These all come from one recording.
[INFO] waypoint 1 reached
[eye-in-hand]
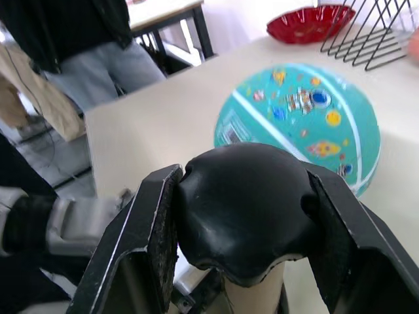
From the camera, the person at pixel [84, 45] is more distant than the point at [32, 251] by 0.66 metres.
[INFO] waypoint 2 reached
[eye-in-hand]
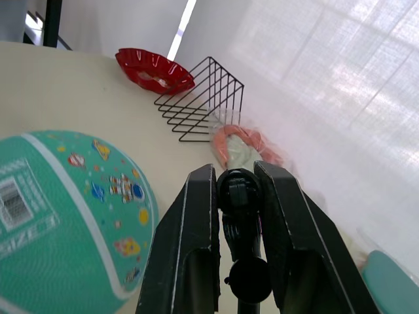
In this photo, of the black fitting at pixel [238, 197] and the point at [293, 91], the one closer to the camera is the black fitting at pixel [238, 197].
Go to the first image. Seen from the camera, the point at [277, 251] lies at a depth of 0.06 metres.
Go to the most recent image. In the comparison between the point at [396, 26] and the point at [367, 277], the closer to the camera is the point at [367, 277].
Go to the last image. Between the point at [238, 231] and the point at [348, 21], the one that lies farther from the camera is the point at [348, 21].
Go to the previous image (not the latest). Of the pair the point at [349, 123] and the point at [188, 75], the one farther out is the point at [188, 75].
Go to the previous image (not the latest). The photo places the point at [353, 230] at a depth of 0.06 metres.
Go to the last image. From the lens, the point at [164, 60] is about 0.80 metres away.
